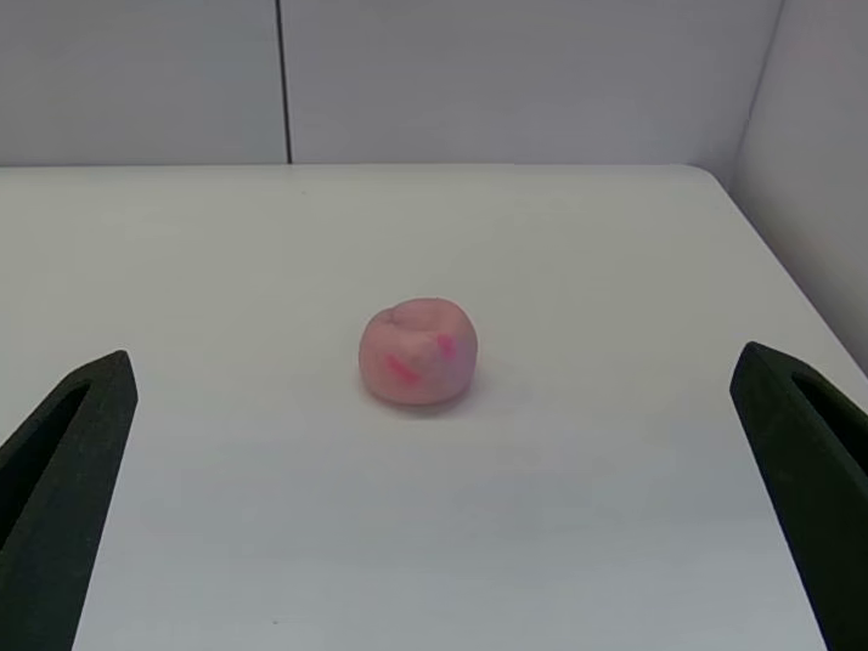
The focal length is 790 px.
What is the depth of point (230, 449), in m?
0.399
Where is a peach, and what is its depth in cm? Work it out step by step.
Pixel: (418, 349)
Edge pixels: (358, 354), (477, 354)
Apparent size = 477 − 358 = 119 px
Actual size ≈ 6.2 cm
Depth = focal length × actual size / apparent size = 790 × 6.2 / 119 = 41.2 cm
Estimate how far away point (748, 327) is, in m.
0.474
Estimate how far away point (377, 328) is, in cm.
40.7
